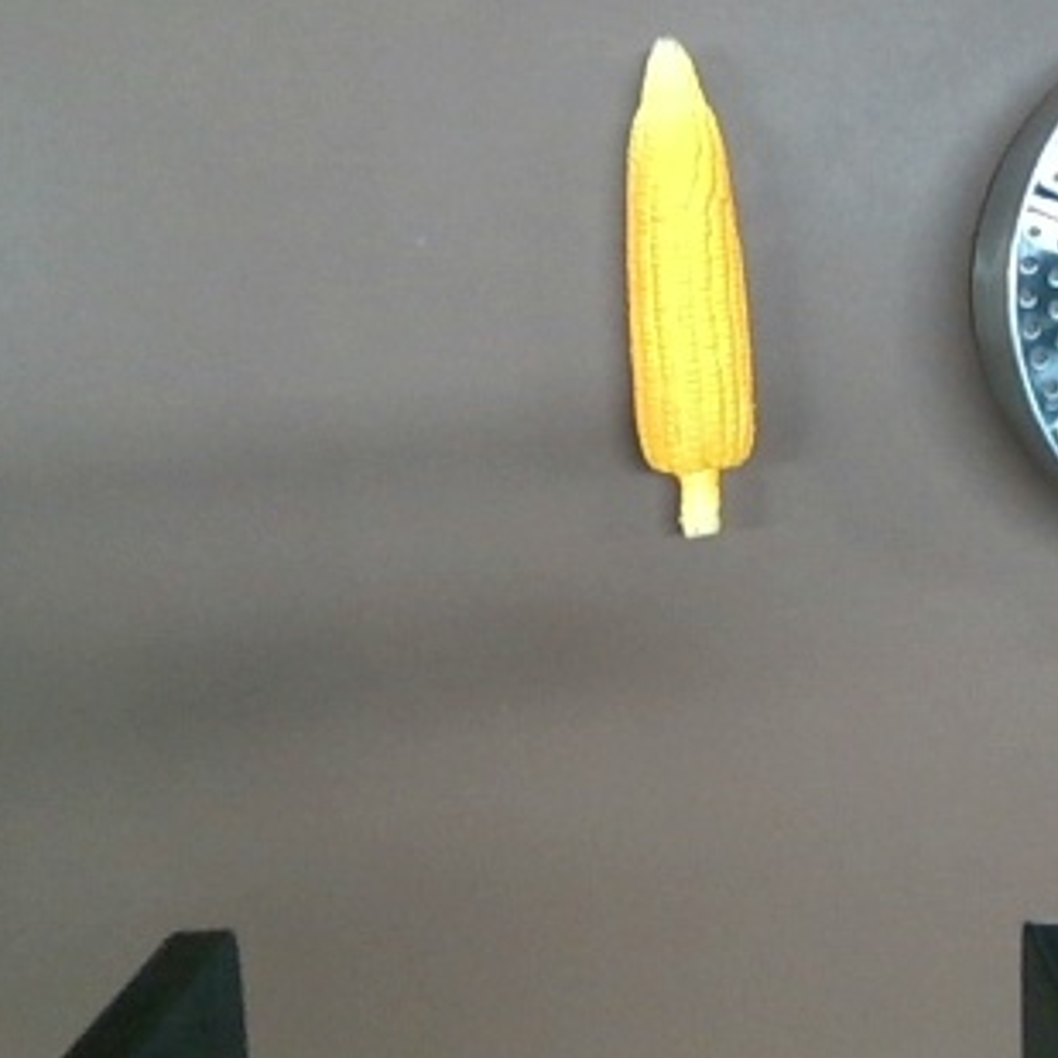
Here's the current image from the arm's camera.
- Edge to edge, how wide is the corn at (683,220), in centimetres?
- ~4.9 centimetres
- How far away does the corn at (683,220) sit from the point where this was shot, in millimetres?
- ~545 millimetres
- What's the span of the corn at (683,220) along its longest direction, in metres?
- ~0.208 metres
